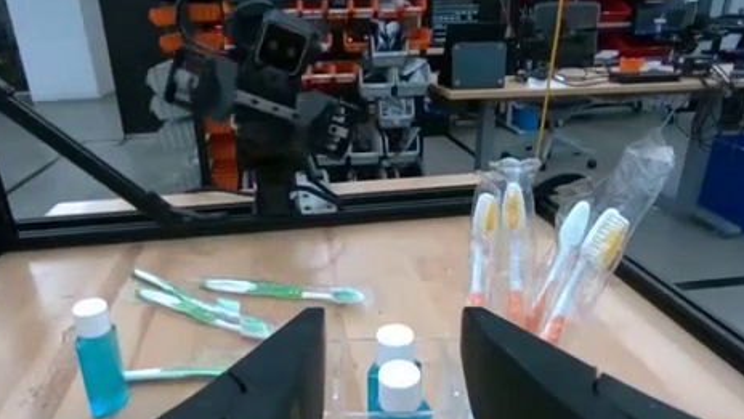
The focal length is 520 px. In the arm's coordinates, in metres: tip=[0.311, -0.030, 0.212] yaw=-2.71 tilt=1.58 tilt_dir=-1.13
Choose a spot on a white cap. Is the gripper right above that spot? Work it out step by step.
White cap: at (398, 373)
Going straight down, the gripper lands: below the picture
Error right in the picture: about 0.013 m
Error up in the picture: about 0.145 m
Picture right, in the arm's axes = (cos(yaw), sin(yaw)) = (cos(-2.71), sin(-2.71)) = (-0.908, -0.418)
Picture up, in the arm's axes = (-sin(yaw), cos(yaw)) = (0.418, -0.908)
Move = error right * picture right + error up * picture up = 0.013 * (-0.908, -0.418) + 0.145 * (0.418, -0.908) = (0.049, -0.137) m
Goal = tip + move = (0.311, -0.030) + (0.049, -0.137) = (0.360, -0.167) m
Distance to move = sqrt(0.049^2 + (-0.137)^2) = 0.145 m
Lined up (within 0.02 m)? 0.145 >= 0.02, so no
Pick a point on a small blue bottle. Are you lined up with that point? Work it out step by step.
Small blue bottle: at (100, 355)
Going straight down, the gripper lands: below the picture
Error right in the picture: about -0.195 m
Error up in the picture: about 0.222 m
Picture right, in the arm's axes = (cos(yaw), sin(yaw)) = (cos(-2.71), sin(-2.71)) = (-0.908, -0.418)
Picture up, in the arm's axes = (-sin(yaw), cos(yaw)) = (0.418, -0.908)
Move = error right * picture right + error up * picture up = -0.195 * (-0.908, -0.418) + 0.222 * (0.418, -0.908) = (0.270, -0.120) m
Goal = tip + move = (0.311, -0.030) + (0.270, -0.120) = (0.581, -0.150) m
Distance to move = sqrt(0.270^2 + (-0.120)^2) = 0.295 m
Lined up (within 0.02 m)? 0.295 >= 0.02, so no
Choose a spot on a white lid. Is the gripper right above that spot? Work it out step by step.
White lid: at (395, 334)
Going straight down, the gripper lands: below the picture
Error right in the picture: about 0.014 m
Error up in the picture: about 0.178 m
Picture right, in the arm's axes = (cos(yaw), sin(yaw)) = (cos(-2.71), sin(-2.71)) = (-0.908, -0.418)
Picture up, in the arm's axes = (-sin(yaw), cos(yaw)) = (0.418, -0.908)
Move = error right * picture right + error up * picture up = 0.014 * (-0.908, -0.418) + 0.178 * (0.418, -0.908) = (0.062, -0.167) m
Goal = tip + move = (0.311, -0.030) + (0.062, -0.167) = (0.373, -0.197) m
Distance to move = sqrt(0.062^2 + (-0.167)^2) = 0.178 m
Lined up (within 0.02 m)? 0.178 >= 0.02, so no
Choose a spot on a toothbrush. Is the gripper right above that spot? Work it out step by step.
Toothbrush: at (608, 233)
Going straight down, the gripper lands: below the picture
Error right in the picture: about 0.131 m
Error up in the picture: about 0.171 m
Picture right, in the arm's axes = (cos(yaw), sin(yaw)) = (cos(-2.71), sin(-2.71)) = (-0.908, -0.418)
Picture up, in the arm's axes = (-sin(yaw), cos(yaw)) = (0.418, -0.908)
Move = error right * picture right + error up * picture up = 0.131 * (-0.908, -0.418) + 0.171 * (0.418, -0.908) = (-0.047, -0.210) m
Goal = tip + move = (0.311, -0.030) + (-0.047, -0.210) = (0.264, -0.240) m
Distance to move = sqrt((-0.047)^2 + (-0.210)^2) = 0.215 m
Lined up (within 0.02 m)? 0.215 >= 0.02, so no
